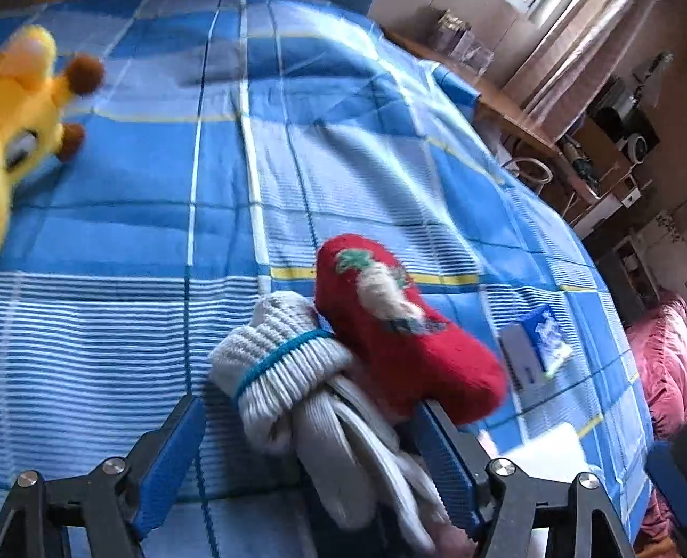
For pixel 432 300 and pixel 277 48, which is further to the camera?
pixel 277 48

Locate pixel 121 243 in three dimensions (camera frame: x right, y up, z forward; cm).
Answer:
(-11.4, 2.2, 14.2)

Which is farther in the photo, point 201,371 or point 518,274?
point 518,274

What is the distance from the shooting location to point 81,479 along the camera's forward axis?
49 mm

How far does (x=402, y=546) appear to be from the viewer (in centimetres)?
11.9

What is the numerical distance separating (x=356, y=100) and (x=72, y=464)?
34.8 centimetres

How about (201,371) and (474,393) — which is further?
(201,371)

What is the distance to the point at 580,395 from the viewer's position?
0.248m

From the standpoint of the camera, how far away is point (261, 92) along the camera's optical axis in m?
0.268

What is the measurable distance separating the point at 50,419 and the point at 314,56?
37.7cm

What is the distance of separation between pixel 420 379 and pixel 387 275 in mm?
39

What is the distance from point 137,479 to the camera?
54 millimetres

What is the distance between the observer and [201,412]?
9.9 cm

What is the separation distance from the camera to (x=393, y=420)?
11.0cm

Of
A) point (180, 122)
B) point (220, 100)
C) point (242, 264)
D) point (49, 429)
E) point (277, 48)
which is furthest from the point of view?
point (277, 48)

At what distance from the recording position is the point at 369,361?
4.57 inches

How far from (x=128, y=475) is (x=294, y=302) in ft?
0.287

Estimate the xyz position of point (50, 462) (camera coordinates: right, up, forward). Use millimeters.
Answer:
(-116, -71, 74)

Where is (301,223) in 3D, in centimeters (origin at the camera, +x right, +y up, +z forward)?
(-2.6, 3.5, 20.0)

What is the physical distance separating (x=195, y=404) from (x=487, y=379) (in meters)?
0.105

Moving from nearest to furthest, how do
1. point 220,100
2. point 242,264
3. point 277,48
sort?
point 242,264, point 220,100, point 277,48

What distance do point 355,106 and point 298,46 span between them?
108mm

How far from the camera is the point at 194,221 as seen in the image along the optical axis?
0.169 m
